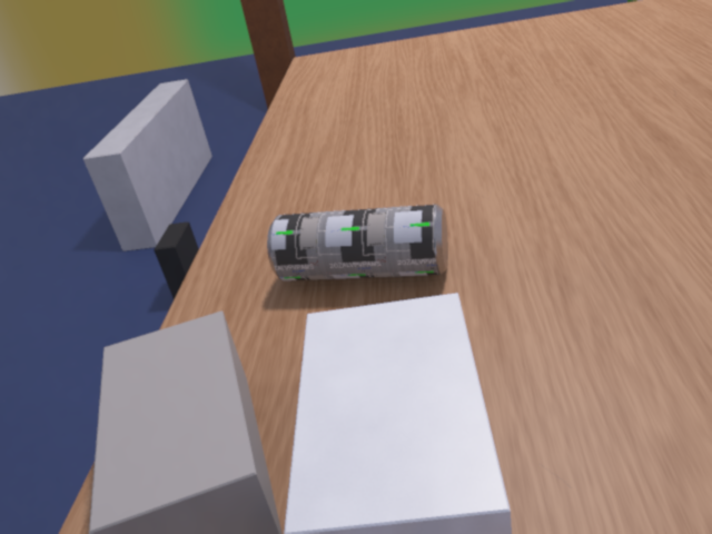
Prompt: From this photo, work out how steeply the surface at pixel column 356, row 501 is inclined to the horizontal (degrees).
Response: 0

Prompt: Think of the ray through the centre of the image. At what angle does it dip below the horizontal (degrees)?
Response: 32

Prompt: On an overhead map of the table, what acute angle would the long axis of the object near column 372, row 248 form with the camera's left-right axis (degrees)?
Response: 10

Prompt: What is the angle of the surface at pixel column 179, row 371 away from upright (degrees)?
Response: 90

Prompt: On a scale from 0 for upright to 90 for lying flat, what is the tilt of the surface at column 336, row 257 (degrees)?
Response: 10

